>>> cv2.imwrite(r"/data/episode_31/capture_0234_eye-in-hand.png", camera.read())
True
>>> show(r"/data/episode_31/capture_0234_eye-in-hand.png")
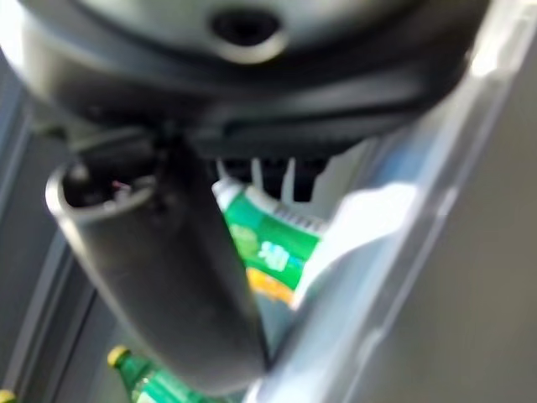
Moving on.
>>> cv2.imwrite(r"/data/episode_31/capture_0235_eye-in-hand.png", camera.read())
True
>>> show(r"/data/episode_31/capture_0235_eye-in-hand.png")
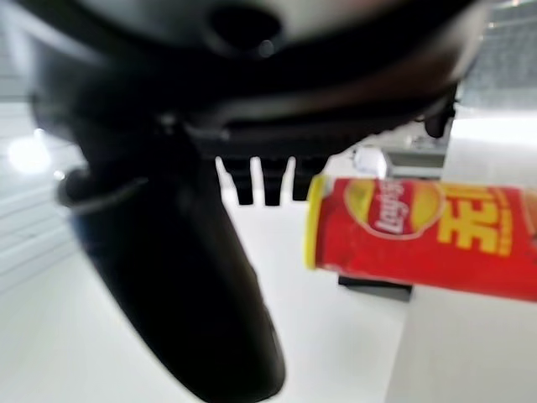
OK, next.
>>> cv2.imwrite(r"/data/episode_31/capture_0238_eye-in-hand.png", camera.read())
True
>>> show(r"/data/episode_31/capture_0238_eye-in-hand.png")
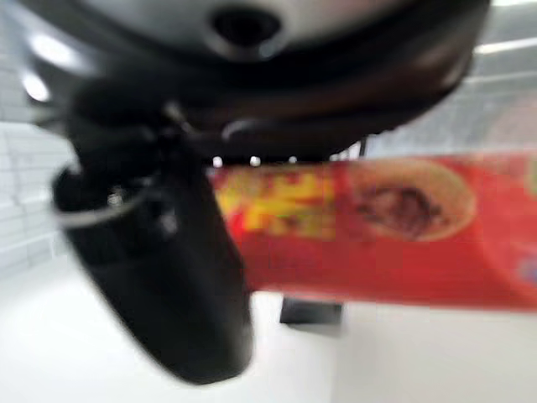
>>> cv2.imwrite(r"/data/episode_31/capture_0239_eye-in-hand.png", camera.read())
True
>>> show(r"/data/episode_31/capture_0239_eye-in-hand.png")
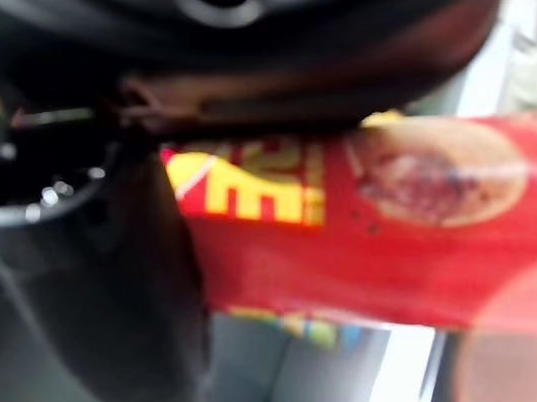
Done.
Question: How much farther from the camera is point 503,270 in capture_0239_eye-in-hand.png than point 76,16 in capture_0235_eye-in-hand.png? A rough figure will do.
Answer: 4 cm

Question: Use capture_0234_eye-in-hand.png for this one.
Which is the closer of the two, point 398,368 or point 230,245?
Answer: Point 230,245

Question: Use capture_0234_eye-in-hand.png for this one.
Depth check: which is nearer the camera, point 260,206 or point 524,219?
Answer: Point 524,219

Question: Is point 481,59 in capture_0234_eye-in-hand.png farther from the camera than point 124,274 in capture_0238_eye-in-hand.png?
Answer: Yep

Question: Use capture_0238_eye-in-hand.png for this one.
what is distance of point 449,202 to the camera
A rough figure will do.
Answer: 9 cm

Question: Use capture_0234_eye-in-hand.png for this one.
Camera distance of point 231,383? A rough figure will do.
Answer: 8 cm

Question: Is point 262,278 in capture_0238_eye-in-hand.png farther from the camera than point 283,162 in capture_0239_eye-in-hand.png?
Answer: Yep

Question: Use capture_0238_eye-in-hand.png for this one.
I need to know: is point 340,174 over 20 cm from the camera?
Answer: Nope

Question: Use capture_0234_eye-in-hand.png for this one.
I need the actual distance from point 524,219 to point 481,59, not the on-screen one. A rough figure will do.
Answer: 5 cm

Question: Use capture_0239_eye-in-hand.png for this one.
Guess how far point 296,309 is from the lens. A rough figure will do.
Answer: 8 cm

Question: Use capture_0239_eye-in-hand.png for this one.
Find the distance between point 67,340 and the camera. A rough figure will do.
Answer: 6 cm

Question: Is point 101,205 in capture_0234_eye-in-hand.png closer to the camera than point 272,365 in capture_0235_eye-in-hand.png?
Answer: Yep

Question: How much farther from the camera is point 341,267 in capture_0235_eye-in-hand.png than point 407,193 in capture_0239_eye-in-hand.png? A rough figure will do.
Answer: 7 cm

